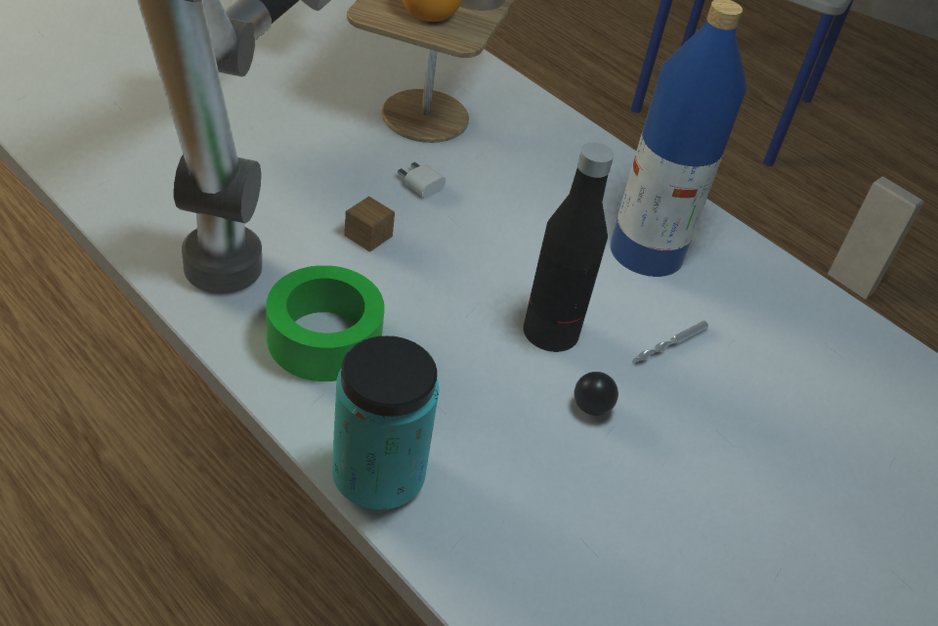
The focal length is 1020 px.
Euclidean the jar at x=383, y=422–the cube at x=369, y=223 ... 35 centimetres
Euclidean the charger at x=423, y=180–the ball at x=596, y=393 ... 37 centimetres
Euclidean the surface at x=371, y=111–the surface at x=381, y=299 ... 40 centimetres
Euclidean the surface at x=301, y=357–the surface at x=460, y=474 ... 19 centimetres
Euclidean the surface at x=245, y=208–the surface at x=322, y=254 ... 14 centimetres
